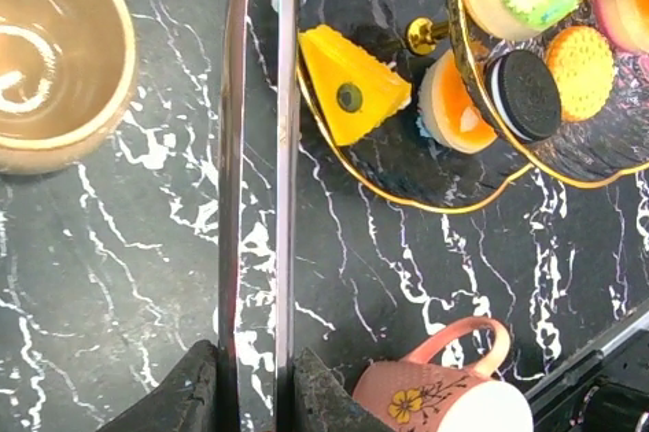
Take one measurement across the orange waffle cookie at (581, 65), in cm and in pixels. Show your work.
Real size ≈ 4.7 cm
Edges: (570, 28), (595, 113)
Apparent size = √((595 − 570)² + (113 − 28)²) = 89 px
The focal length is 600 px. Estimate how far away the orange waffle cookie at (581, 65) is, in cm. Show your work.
Distance = focal length × real size / apparent size = 600 × 4.7 / 89 = 31.7 cm
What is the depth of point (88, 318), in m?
0.340
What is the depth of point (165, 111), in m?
0.341
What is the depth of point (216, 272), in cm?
37.0
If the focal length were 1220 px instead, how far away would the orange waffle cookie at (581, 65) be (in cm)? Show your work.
Distance = focal length × real size / apparent size = 1220 × 4.7 / 89 = 64.4 cm
